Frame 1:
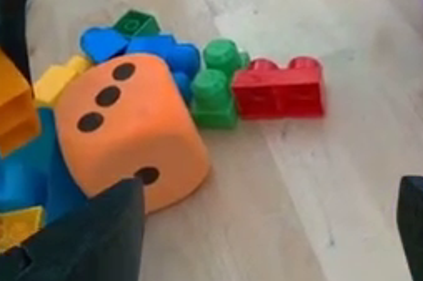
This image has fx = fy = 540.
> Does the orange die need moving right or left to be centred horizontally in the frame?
right
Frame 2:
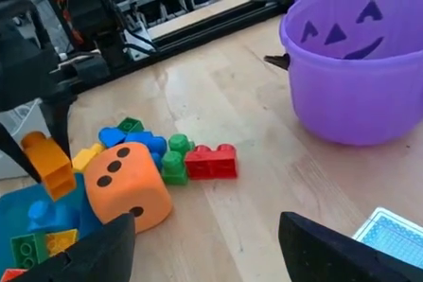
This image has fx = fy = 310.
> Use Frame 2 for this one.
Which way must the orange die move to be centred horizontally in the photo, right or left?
right
